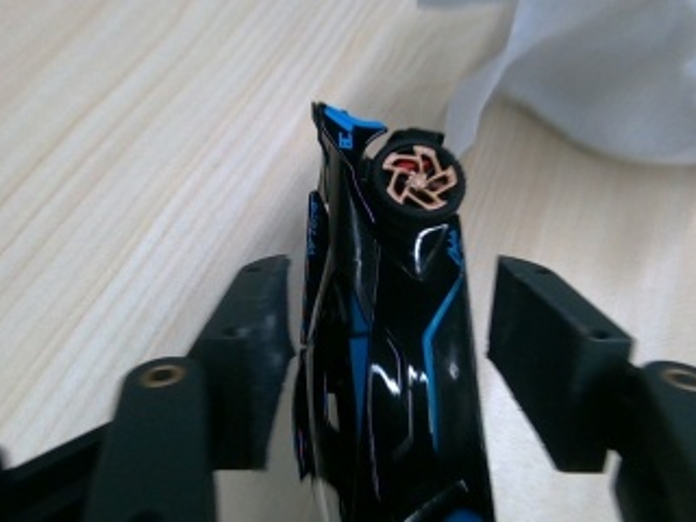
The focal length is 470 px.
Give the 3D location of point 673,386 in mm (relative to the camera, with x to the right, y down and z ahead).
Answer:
(44, 17, 63)

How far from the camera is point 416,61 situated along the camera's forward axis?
0.209 metres

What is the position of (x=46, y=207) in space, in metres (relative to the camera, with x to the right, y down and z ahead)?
(-0.111, -0.020, 0.173)

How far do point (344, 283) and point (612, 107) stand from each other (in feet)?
0.452

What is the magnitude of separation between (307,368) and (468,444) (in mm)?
34

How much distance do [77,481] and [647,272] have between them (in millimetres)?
181

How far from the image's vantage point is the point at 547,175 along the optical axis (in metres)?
0.185

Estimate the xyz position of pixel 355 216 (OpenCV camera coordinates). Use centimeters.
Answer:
(0.1, -0.9, 9.1)

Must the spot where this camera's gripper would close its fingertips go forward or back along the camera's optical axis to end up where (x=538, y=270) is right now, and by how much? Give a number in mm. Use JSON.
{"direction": "back", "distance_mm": 19}

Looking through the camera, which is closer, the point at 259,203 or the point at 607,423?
the point at 607,423

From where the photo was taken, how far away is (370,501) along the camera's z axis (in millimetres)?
76

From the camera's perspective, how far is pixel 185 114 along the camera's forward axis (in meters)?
0.193

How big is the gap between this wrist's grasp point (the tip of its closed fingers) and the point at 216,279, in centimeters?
7.5

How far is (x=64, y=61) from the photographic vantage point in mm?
203

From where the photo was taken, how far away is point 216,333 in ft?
0.238

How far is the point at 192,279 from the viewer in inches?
6.42

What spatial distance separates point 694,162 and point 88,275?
221 millimetres

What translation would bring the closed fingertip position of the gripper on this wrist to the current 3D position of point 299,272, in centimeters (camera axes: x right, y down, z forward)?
(-2.7, -0.3, 5.1)

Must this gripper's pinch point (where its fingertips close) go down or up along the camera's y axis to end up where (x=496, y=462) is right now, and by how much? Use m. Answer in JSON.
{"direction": "down", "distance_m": 0.053}

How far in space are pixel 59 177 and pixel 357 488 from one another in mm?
165

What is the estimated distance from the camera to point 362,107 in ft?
0.647

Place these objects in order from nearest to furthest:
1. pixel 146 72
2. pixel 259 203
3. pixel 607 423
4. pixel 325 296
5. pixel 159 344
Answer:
pixel 607 423
pixel 325 296
pixel 159 344
pixel 259 203
pixel 146 72

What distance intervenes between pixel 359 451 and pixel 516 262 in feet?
0.165

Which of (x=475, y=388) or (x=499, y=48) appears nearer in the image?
(x=475, y=388)

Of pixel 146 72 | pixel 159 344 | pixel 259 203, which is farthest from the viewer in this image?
pixel 146 72

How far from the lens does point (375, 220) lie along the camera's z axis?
0.090 metres

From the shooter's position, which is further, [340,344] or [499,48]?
[499,48]
